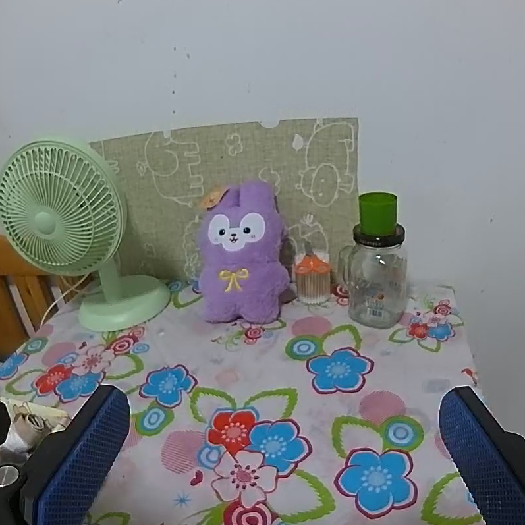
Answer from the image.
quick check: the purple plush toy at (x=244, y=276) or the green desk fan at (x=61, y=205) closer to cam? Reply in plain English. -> The green desk fan is nearer the lens.
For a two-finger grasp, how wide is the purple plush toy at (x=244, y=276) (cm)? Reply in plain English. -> That'd be about 12.2 centimetres.
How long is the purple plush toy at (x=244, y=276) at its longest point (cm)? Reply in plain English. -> About 21.7 centimetres, I think.
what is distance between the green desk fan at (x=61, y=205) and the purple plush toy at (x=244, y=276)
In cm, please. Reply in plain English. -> It's about 28.4 centimetres.
